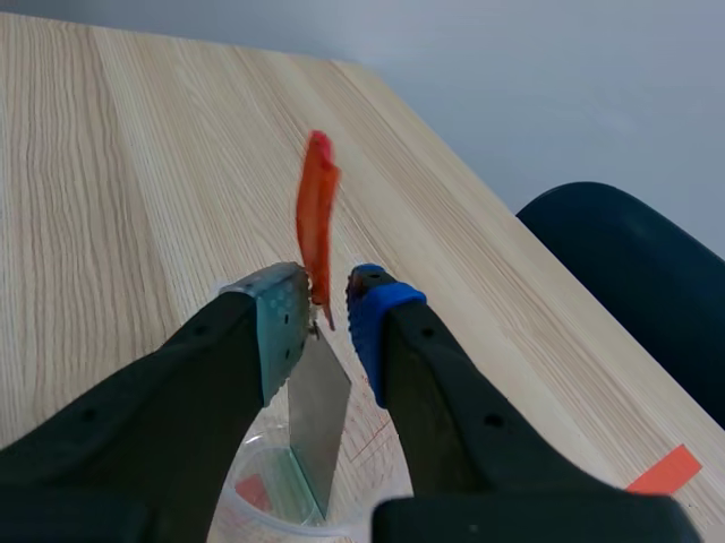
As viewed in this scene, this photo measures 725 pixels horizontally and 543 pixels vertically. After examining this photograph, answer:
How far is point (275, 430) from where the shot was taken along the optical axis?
25.0 centimetres

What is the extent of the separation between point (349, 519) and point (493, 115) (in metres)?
0.67

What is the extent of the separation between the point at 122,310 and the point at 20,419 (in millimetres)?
78

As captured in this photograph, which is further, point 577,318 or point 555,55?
point 555,55

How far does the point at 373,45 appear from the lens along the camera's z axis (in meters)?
0.68

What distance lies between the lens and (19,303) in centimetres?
25.6

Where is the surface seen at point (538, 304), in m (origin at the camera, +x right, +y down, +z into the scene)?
(0.161, 0.035, 0.419)

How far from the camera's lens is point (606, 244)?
0.48 m

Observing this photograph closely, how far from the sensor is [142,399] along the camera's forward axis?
0.07m

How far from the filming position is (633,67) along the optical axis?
0.66 meters

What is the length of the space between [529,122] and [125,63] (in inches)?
23.27

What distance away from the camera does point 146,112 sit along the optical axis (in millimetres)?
431

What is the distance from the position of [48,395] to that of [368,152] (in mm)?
391

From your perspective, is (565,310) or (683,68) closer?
(565,310)

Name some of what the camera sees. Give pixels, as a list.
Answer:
- grey metal strip (320, 407)

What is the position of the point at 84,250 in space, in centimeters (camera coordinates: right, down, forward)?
(-19.2, -1.2, 29.6)

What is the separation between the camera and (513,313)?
1.306 feet

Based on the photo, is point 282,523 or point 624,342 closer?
point 282,523
